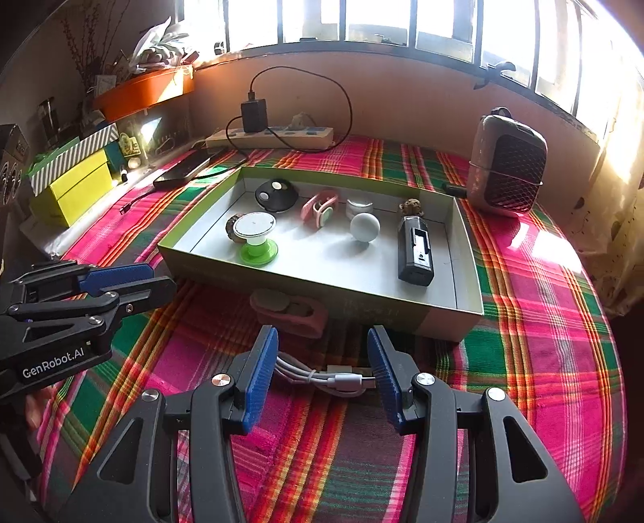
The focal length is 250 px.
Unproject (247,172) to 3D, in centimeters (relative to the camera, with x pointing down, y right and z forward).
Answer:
(-11.3, -8.5, 26.4)

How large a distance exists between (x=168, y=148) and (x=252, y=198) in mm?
410

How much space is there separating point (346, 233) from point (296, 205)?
0.07 metres

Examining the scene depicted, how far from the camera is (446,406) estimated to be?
0.200 ft

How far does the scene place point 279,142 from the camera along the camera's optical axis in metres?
0.40

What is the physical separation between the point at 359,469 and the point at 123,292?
159 millimetres

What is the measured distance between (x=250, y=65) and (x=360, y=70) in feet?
0.82

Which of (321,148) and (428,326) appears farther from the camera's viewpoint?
(321,148)

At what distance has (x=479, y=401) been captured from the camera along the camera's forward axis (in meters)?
0.07

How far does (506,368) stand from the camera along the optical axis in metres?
0.13

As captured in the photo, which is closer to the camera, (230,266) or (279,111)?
(230,266)

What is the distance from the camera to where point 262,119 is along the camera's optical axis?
16.23 inches

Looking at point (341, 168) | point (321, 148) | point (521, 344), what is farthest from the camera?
point (321, 148)

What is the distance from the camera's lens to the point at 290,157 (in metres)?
0.37

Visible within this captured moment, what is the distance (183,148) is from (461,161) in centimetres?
63.0

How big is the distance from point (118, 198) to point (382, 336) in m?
0.47

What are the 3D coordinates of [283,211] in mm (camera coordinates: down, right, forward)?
(-61, -39, 251)

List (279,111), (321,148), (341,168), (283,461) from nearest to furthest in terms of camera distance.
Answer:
(283,461) → (341,168) → (321,148) → (279,111)

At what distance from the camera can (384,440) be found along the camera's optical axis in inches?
4.34

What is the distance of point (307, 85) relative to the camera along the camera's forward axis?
42.2 cm

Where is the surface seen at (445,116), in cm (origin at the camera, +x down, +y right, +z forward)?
(-31.3, 25.5, 38.7)

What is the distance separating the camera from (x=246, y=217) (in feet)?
0.63

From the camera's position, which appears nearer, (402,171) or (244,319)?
(244,319)
